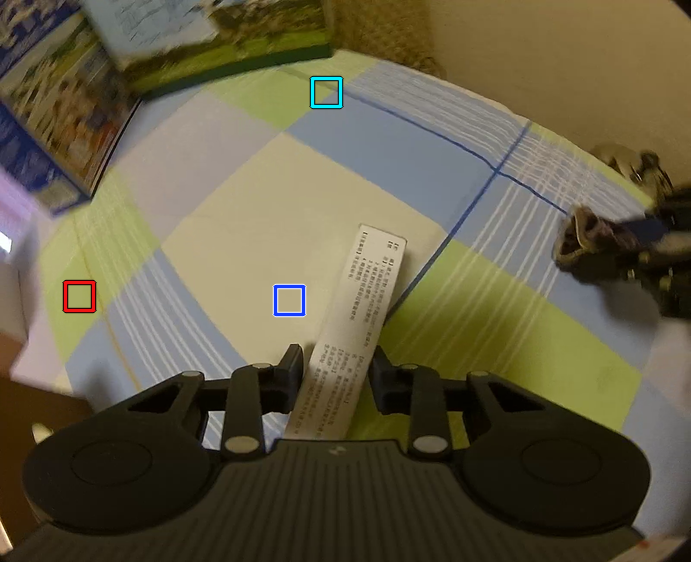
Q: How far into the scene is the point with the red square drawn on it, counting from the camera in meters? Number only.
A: 0.224
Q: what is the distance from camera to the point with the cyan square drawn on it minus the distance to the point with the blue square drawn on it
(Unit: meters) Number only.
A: 0.086
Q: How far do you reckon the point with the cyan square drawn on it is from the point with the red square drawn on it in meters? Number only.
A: 0.307
